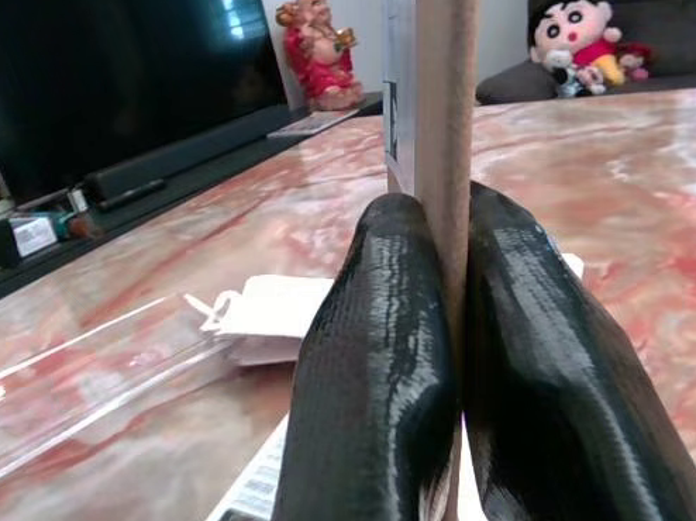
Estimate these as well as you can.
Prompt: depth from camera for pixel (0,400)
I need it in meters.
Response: ~0.427m

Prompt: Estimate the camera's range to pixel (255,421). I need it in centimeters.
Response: ~33.6cm

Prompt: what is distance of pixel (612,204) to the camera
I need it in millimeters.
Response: ~513mm

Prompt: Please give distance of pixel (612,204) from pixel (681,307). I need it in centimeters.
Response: ~18.2cm

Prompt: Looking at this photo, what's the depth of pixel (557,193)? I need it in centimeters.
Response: ~56.7cm

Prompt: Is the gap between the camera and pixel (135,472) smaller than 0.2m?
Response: no

